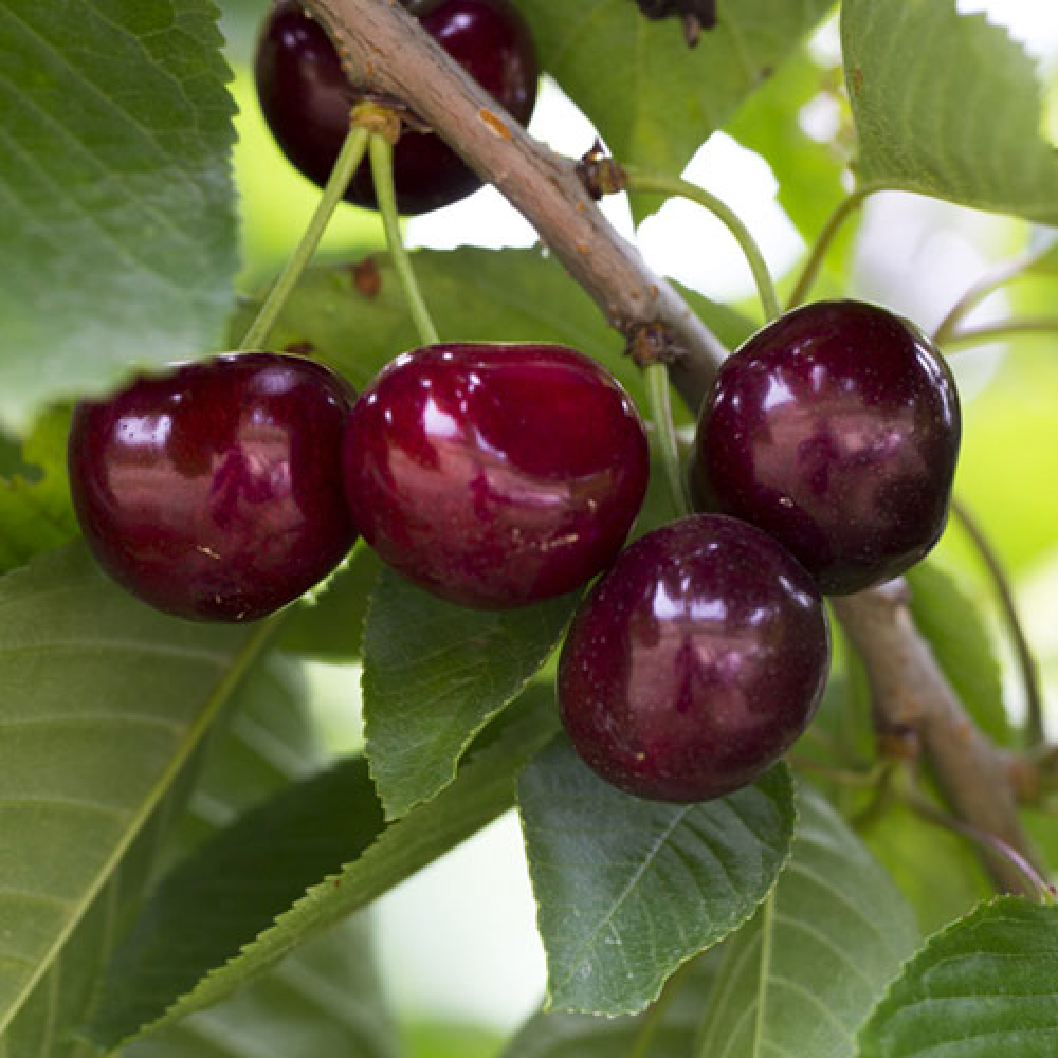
the leaf stem near x=1008, y=621 depth ... 255 mm
camera distance the brown branch near x=936, y=722 minus the dark red cherry near x=496, y=470 ... 60 mm
range to the leaf near x=394, y=849 ... 204 mm
measured depth of the surface at x=788, y=24 ... 239 mm
